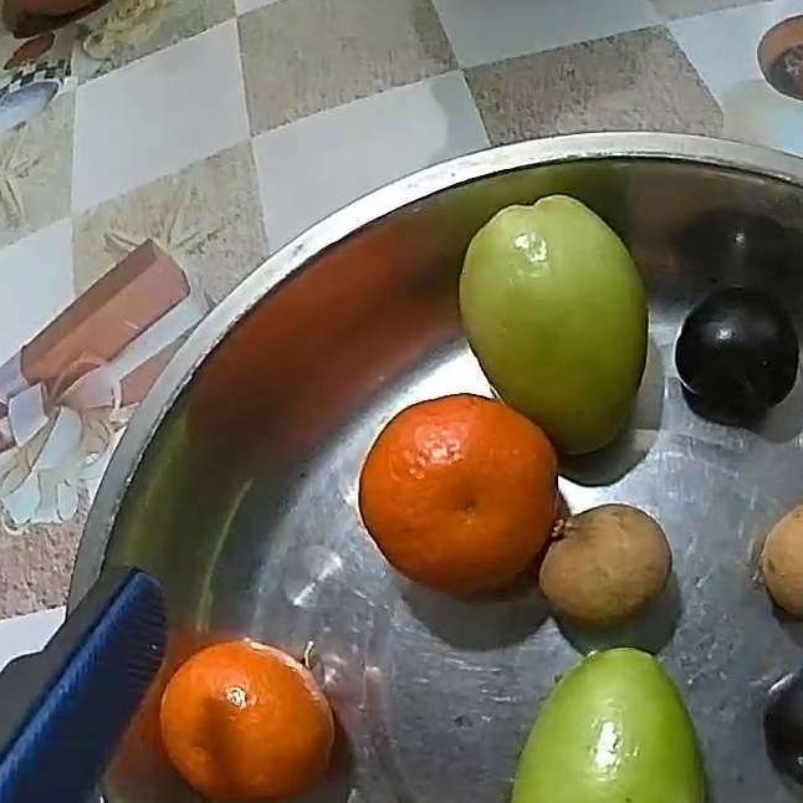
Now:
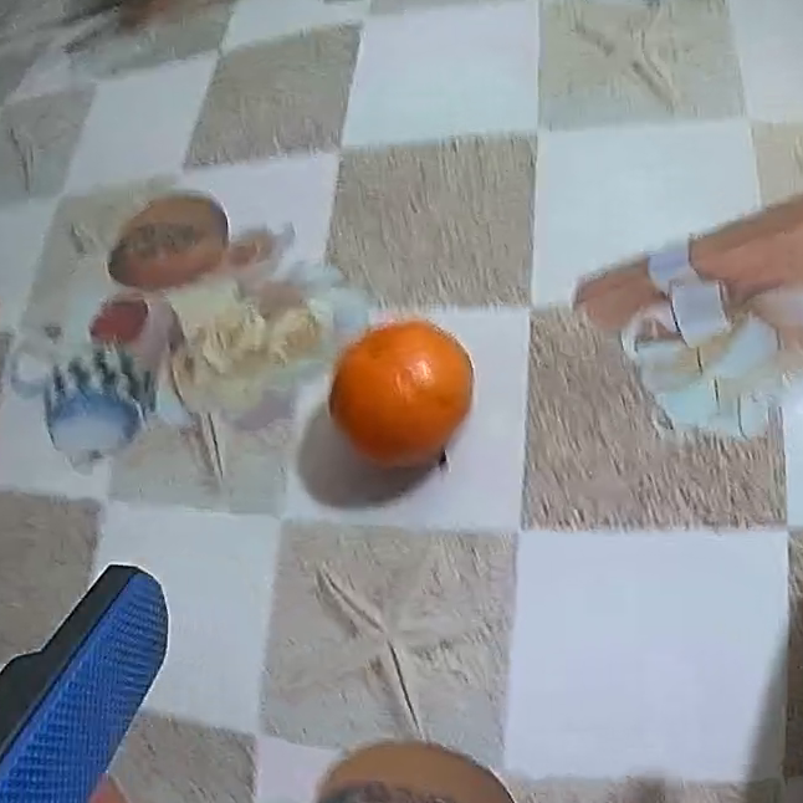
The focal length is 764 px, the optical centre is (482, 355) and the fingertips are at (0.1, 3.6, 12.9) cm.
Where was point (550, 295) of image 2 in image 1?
out of view
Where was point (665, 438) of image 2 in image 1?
[11, 535]
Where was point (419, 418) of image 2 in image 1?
out of view
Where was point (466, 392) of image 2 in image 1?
out of view
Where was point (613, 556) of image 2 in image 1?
out of view
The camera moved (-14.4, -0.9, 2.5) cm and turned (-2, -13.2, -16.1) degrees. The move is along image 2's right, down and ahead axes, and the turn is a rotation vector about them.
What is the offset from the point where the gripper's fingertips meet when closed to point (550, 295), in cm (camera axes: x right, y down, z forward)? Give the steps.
In image 1: out of view, so can't triangulate
Depth by eye ≈ 21.0 cm
Right of the camera = (x − centre x) × depth / focal length = (550 − 482) × 21.0 / 764 = 1.9 cm
Down from the camera = (y − centre y) × depth / focal length = (295 − 355) × 21.0 / 764 = -1.6 cm
From the fingertips = (right, down, depth) − fingertips = (1.9, -1.6, 21.0) − (0.1, 3.6, 12.9) = (1.8, -5.2, 8.1) cm
Would closing now pinch that exact spot? no
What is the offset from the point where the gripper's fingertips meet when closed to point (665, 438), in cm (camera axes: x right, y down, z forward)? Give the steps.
In image 1: (11, 535)
Lens distortion: too large to triangulate
Depth by eye ≈ 18.8 cm
Right of the camera = (x − centre x) × depth / focal length = (665 − 482) × 18.8 / 764 = 4.5 cm
Down from the camera = (y − centre y) × depth / focal length = (438 − 355) × 18.8 / 764 = 2.0 cm
From the fingertips = (right, down, depth) − fingertips = (4.5, 2.0, 18.8) − (0.1, 3.6, 12.9) = (4.4, -1.6, 5.9) cm
Would closing now pinch that exact spot? no
